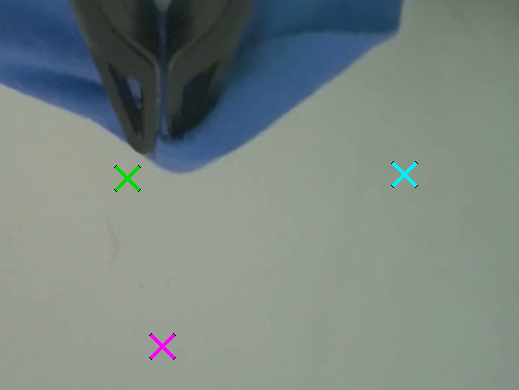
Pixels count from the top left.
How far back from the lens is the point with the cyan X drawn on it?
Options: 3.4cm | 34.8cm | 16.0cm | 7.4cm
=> 34.8cm
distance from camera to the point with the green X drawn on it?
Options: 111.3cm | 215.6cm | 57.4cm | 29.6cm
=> 29.6cm
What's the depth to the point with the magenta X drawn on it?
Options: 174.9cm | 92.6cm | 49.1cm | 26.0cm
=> 26.0cm
